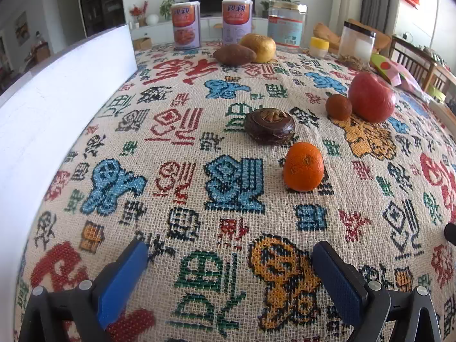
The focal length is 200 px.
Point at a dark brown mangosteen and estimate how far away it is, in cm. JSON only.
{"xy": [270, 125], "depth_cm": 14.7}
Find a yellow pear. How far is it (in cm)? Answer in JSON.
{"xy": [258, 47], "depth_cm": 25.8}
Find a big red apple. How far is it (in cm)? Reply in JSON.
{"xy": [372, 97], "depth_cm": 16.4}
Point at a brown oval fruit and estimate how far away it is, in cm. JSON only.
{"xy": [234, 54], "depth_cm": 25.6}
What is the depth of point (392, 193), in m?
0.131
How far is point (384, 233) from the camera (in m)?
0.109
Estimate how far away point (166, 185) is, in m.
0.137
